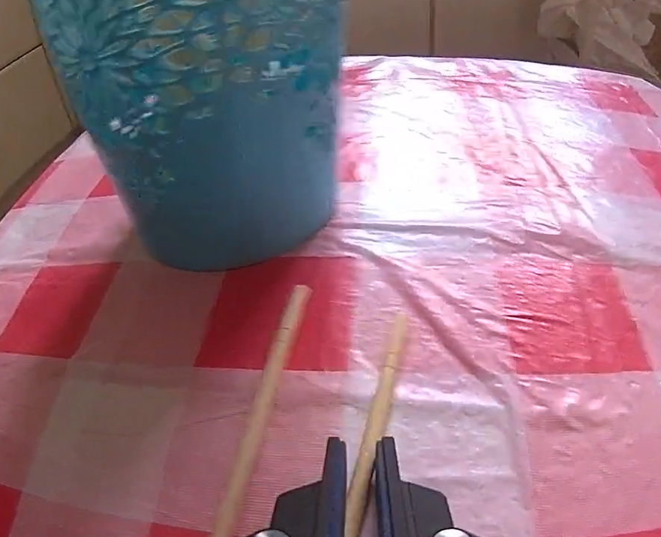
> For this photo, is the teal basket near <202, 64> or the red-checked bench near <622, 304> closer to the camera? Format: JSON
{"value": "teal basket"}
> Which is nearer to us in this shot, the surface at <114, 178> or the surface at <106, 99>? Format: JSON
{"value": "surface at <106, 99>"}
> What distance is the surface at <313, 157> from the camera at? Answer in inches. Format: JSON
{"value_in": 7.0}
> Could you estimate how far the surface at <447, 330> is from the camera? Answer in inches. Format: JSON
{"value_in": 6.2}
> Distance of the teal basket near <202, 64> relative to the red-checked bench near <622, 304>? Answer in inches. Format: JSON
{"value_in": 6.8}
